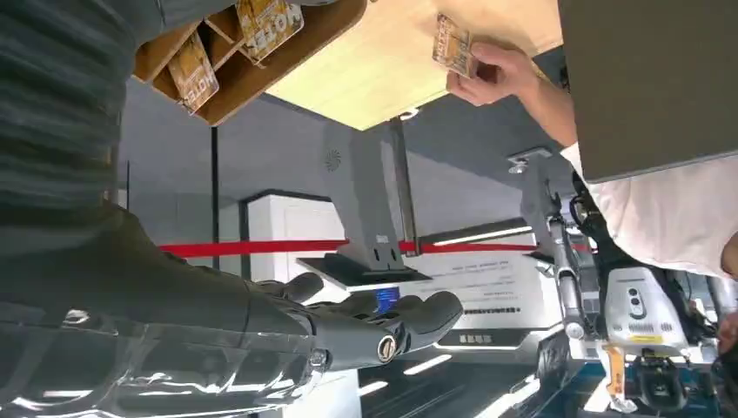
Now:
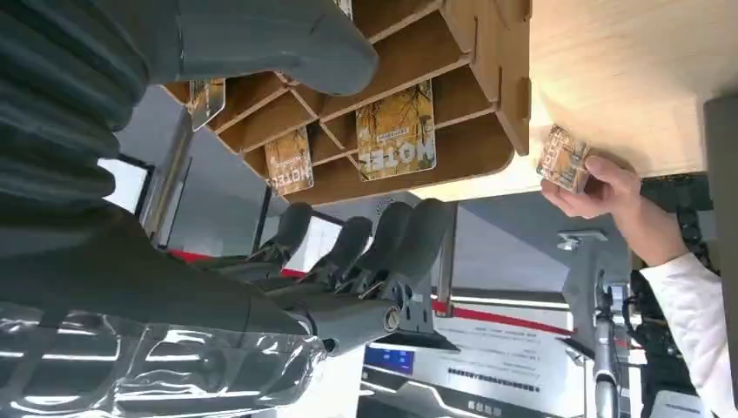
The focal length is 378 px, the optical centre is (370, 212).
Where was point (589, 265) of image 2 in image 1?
[538, 180]
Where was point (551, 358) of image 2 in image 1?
[524, 278]
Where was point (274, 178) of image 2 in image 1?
[186, 96]
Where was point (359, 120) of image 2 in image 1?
[239, 10]
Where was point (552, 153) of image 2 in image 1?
[442, 40]
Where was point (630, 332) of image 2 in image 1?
[578, 226]
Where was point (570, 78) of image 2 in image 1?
out of view
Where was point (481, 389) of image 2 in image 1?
[469, 322]
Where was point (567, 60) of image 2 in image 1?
out of view
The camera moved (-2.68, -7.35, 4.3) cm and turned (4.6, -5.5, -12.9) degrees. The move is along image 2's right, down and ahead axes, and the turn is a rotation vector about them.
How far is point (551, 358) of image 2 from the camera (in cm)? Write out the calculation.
Match in image 1: (524, 278)
Lens distortion: small
Without the rotation = (524, 278) rotated by (-4.6, 5.5, 12.9) degrees = (548, 353)
Disparity in y = 353 - 358 = -5 px, too small to triangulate
Depth by eye ≈ 630.5 cm
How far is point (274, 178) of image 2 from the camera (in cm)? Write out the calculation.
Match in image 1: (186, 96)
Lens distortion: small
Without the rotation = (186, 96) rotated by (-4.6, 5.5, 12.9) degrees = (257, 100)
Disparity in y = 100 - 178 = -78 px
Pixels from centre = 100 - 212 = -112 px
Depth = (focal length × move down - pixels from centre × move ahead) / disparity = (378 × (-7.35) - (-112) × 4.3) / (-78) = (-2778.3 - (-481.6)) / (-78) = -2296.7 / (-78) = 29.4 cm
